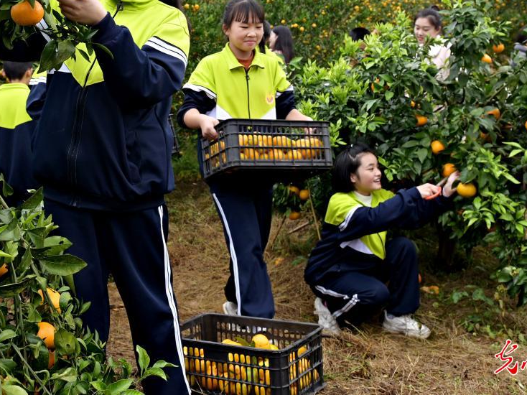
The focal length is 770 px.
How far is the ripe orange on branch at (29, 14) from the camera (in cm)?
154.3
